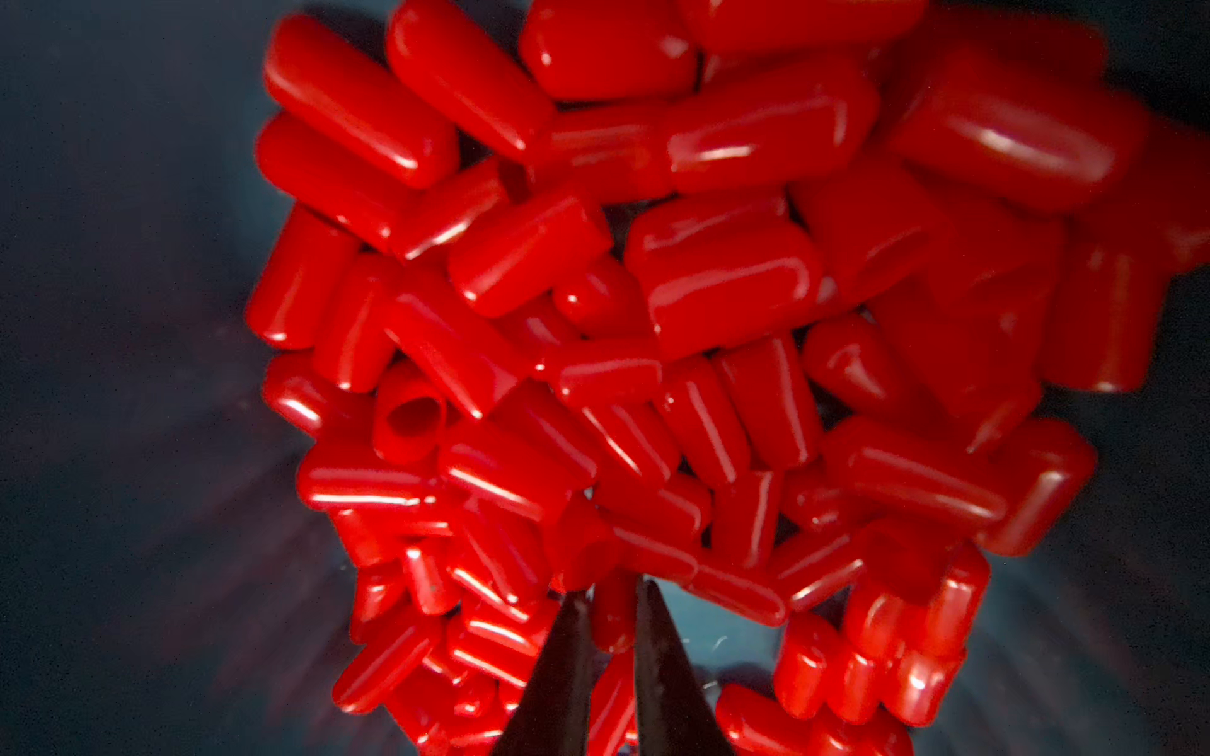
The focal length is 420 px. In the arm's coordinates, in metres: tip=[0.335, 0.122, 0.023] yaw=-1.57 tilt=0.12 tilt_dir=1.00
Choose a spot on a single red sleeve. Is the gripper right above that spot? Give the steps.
Single red sleeve: pixel (612, 621)
Spot straight below the gripper: (610, 609)
Offset right in the image ≈ 0.001 m
Offset up in the image ≈ 0.002 m
Image right, in the arm's axes = (cos(yaw), sin(yaw)) = (cos(-1.57), sin(-1.57)) = (0.001, -1.000)
Image up, in the arm's axes = (-sin(yaw), cos(yaw)) = (1.000, 0.001)
Move = offset right × image right + offset up × image up = 0.001 × (0.001, -1.000) + 0.002 × (1.000, 0.001) = (0.002, -0.001) m
Goal = tip + move = (0.335, 0.122) + (0.002, -0.001) = (0.337, 0.121) m
Distance to move = √(0.002² + (-0.001)²) = 0.002 m
Lined up (within 0.02 m)? 0.002 < 0.02, so yes
